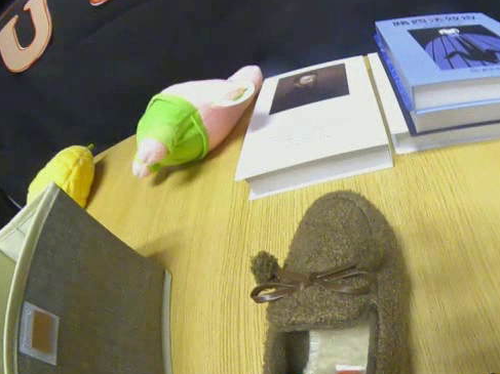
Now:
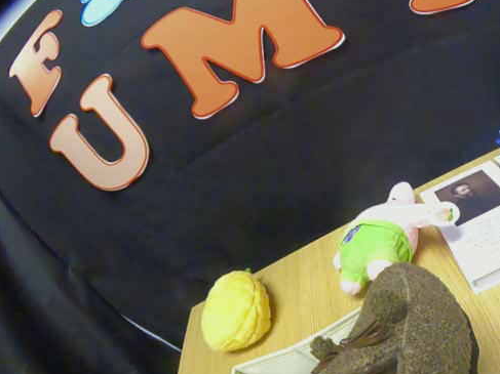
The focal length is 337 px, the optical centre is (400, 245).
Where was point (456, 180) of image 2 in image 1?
[308, 70]
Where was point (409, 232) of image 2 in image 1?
[204, 112]
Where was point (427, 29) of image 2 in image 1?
out of view
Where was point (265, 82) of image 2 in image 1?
out of view
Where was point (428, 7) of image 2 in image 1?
out of view
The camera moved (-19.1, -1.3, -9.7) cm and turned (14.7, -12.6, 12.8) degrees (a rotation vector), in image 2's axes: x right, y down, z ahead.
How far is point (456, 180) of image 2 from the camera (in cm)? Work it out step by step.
Match in image 1: (308, 70)
Lens distortion: too large to triangulate
Depth by eye ≈ 61.3 cm
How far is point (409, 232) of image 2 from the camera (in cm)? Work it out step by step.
Match in image 1: (204, 112)
Lens distortion: too large to triangulate
Depth by eye ≈ 49.8 cm
